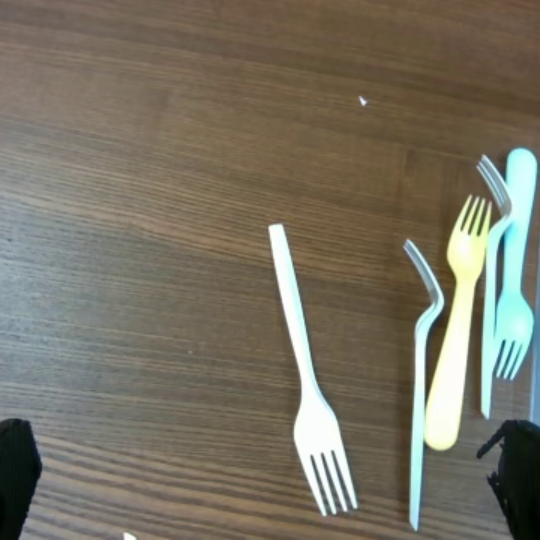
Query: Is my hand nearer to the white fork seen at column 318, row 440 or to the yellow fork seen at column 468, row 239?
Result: The white fork
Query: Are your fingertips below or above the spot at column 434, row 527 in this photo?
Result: Above
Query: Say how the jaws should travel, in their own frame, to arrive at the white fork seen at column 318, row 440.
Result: Right: 0.028 m, down: 0.137 m, forward: 0.136 m
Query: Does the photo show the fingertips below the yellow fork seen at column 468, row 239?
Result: Yes
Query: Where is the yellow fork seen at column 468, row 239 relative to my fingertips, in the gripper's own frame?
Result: Right: 0.129 m, down: 0.048 m, forward: 0.222 m
